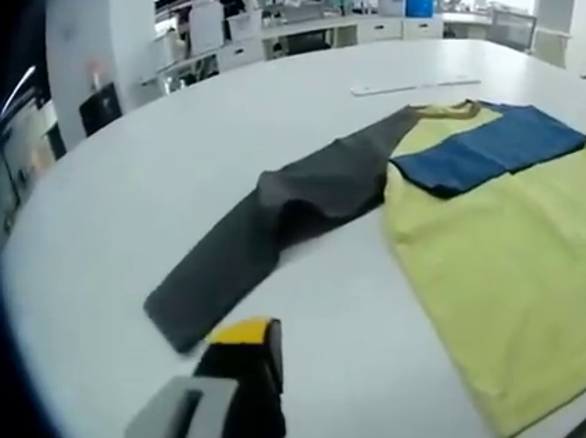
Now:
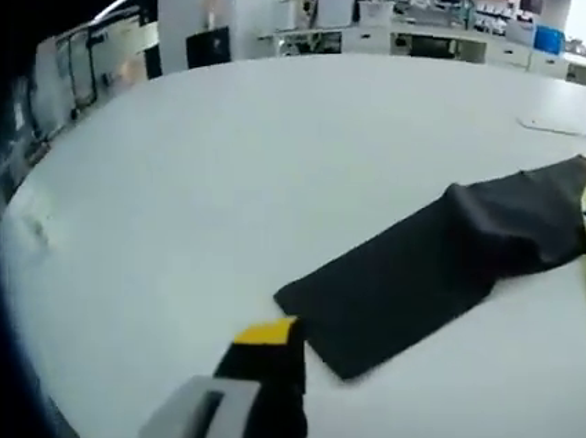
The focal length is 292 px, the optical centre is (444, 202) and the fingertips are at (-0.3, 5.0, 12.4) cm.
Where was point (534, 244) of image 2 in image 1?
[313, 203]
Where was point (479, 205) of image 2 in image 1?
[282, 184]
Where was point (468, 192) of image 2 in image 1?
[275, 175]
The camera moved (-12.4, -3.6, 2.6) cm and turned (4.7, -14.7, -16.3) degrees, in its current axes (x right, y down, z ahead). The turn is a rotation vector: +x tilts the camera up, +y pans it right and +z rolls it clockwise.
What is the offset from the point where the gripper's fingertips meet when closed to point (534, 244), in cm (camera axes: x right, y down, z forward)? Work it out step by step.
Match in image 1: (313, 203)
Lens distortion: too large to triangulate
Depth by eye ≈ 23.2 cm
Right of the camera ≈ 7.4 cm
Down from the camera ≈ 3.5 cm
From the fingertips = (right, down, depth) - fingertips = (7.4, 3.5, 23.2) - (-0.3, 5.0, 12.4) = (7.7, -1.5, 10.8) cm
Would the fingertips close on that exact spot? no
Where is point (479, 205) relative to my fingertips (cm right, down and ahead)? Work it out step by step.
Match in image 1: (282, 184)
Lens distortion: too large to triangulate
Depth by eye ≈ 28.9 cm
Right of the camera = (x - centre x) * depth / focal length = (479 - 444) * 28.9 / 292 = 3.5 cm
Down from the camera = (y - centre y) * depth / focal length = (205 - 202) * 28.9 / 292 = 0.3 cm
From the fingertips = (right, down, depth) - fingertips = (3.5, 0.3, 28.9) - (-0.3, 5.0, 12.4) = (3.8, -4.7, 16.5) cm
Would the fingertips close on that exact spot? no
